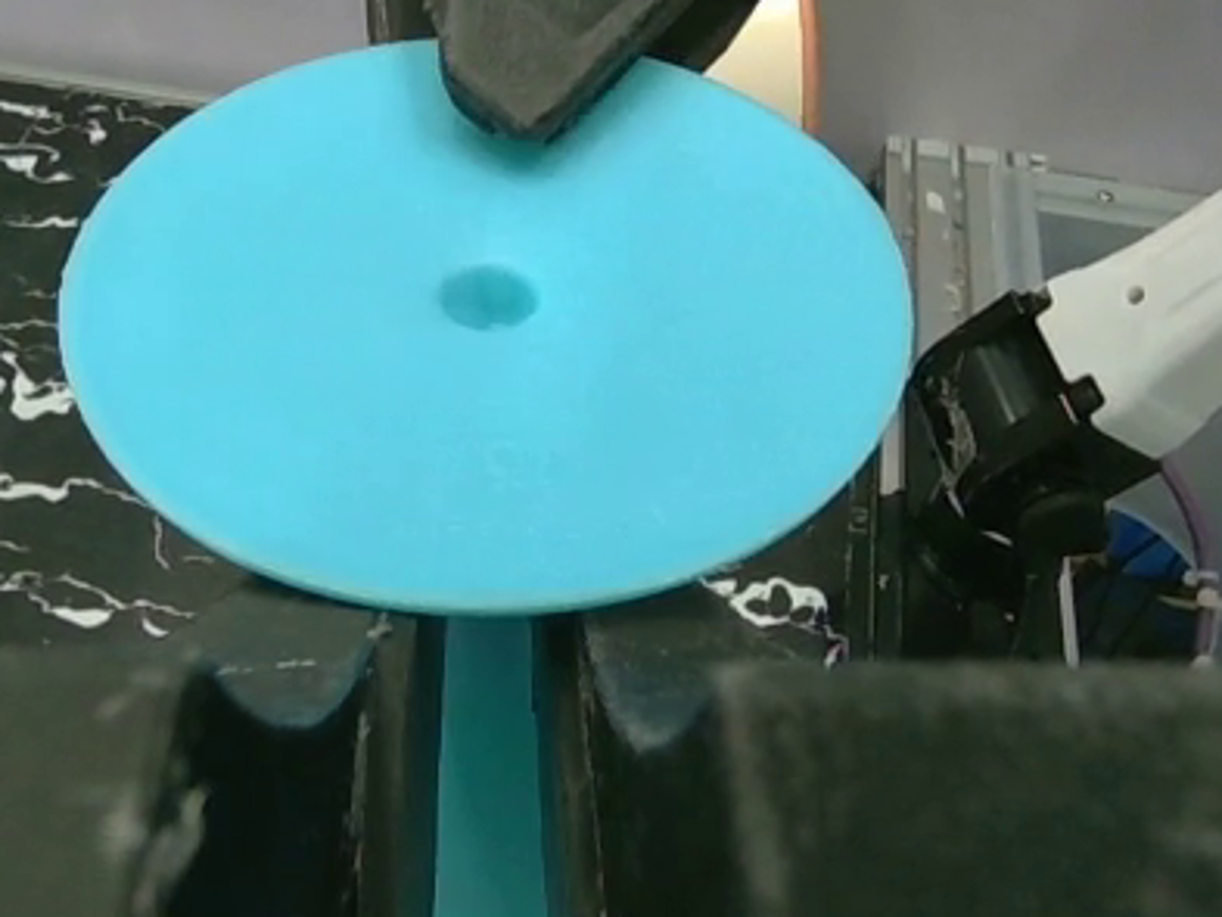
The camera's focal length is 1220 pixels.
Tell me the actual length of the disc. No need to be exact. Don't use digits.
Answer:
Seventy-five millimetres
